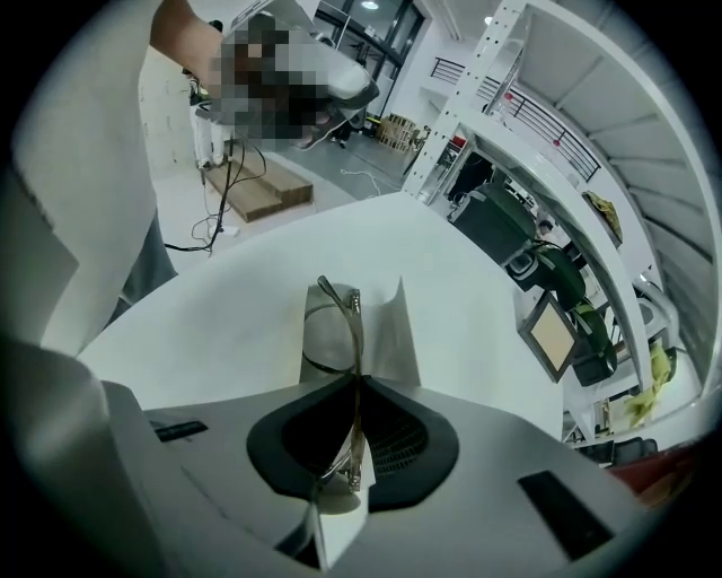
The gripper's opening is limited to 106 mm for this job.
Query: Camera distance of the spot at <440, 301>?
Result: Looks like 21.9 cm.
Query: How far does the camera sit from the white table at <237, 304>?
Result: Somewhere near 13.6 cm.
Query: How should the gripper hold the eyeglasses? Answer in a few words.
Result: Gently, without squeezing the lenses
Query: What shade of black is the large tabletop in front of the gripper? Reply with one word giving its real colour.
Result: White
Query: how far apart the spot at <396, 140> and the spot at <465, 382>
Result: Best guess: 500.4 cm.
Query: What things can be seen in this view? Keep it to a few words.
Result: Glasses, white table, chairs, metal shelving, cables
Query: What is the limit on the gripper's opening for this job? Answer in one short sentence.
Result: The gripper's opening is limited to 106 mm.
